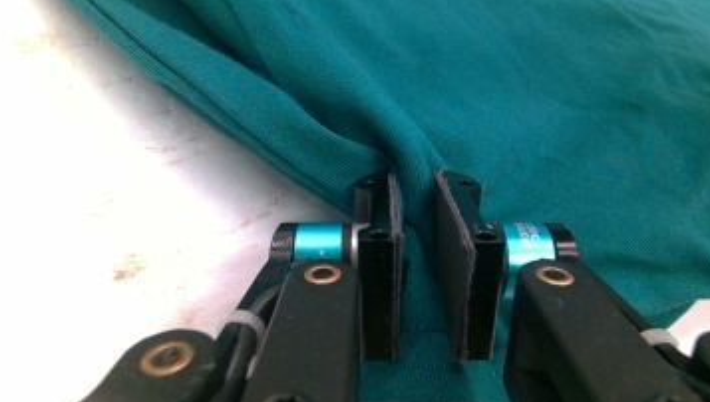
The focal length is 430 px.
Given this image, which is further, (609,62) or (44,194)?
(609,62)

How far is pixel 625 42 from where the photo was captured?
173 mm

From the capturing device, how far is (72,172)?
105 millimetres

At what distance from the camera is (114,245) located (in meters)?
0.099

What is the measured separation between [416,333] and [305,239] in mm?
31

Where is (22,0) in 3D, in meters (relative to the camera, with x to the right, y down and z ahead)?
(-0.093, -0.056, 0.125)

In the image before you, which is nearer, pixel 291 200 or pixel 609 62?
pixel 291 200

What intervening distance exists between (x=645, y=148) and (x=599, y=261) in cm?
5.9

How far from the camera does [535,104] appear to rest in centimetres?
14.2

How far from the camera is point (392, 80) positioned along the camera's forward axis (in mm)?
127

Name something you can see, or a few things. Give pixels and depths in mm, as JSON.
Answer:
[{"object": "teal shirt", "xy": [551, 86], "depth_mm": 151}]

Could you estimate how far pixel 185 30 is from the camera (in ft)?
0.354

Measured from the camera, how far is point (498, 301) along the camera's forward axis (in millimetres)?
78

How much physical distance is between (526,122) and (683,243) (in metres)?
0.056

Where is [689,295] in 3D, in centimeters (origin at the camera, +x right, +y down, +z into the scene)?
(9.2, 2.6, 11.3)

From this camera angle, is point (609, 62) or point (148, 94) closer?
point (148, 94)

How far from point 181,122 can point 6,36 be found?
5.1 centimetres

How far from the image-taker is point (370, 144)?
102 mm
